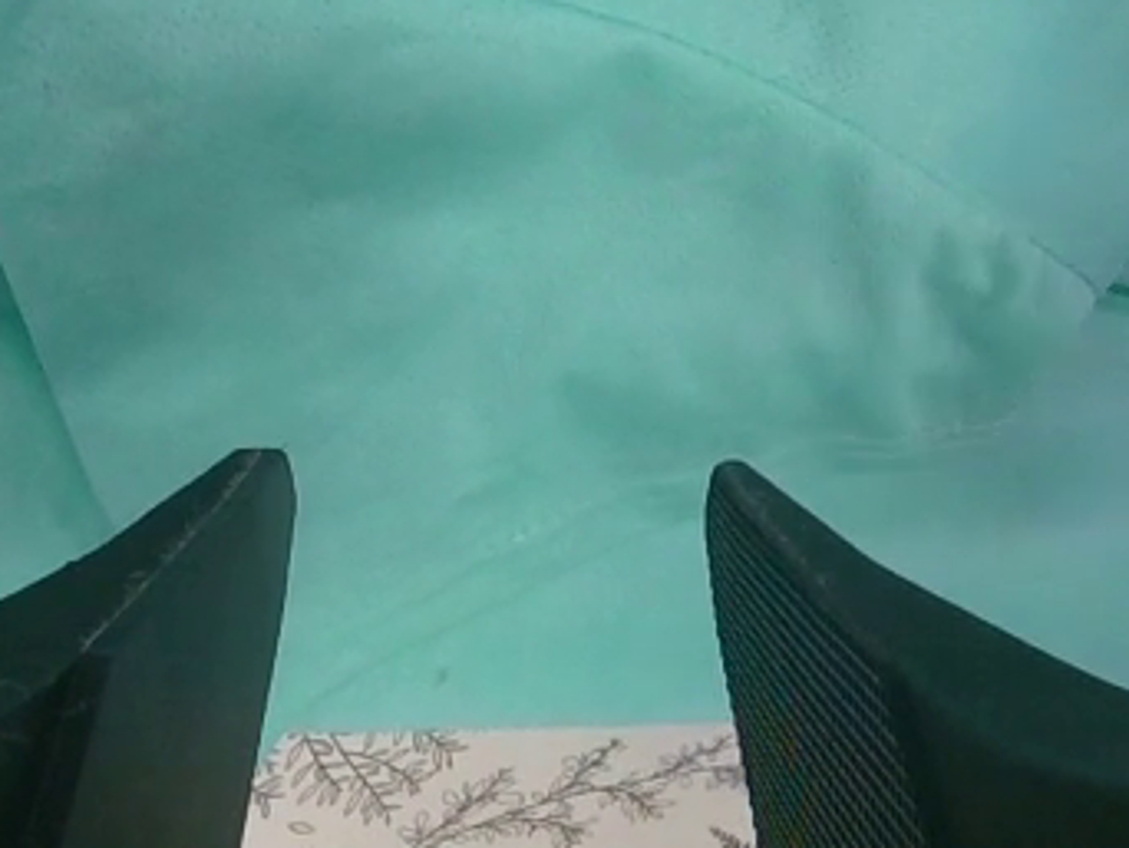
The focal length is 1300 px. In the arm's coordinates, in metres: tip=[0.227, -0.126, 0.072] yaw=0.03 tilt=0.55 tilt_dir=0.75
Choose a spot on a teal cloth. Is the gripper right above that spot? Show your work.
Teal cloth: at (519, 28)
Going straight down, the gripper lands at: (354, 305)
Error right in the image: about 0.023 m
Error up in the image: about 0.039 m
Image right, in the arm's axes = (cos(yaw), sin(yaw)) = (cos(0.03), sin(0.03)) = (1.000, 0.030)
Image up, in the arm's axes = (-sin(yaw), cos(yaw)) = (-0.030, 1.000)
Move = error right * image right + error up * image up = 0.023 * (1.000, 0.030) + 0.039 * (-0.030, 1.000) = (0.022, 0.040) m
Goal = tip + move = (0.227, -0.126) + (0.022, 0.040) = (0.249, -0.086) m
Length of the move = sqrt(0.022^2 + 0.040^2) = 0.046 m
Lined up (within 0.02 m)? 0.046 >= 0.02, so no
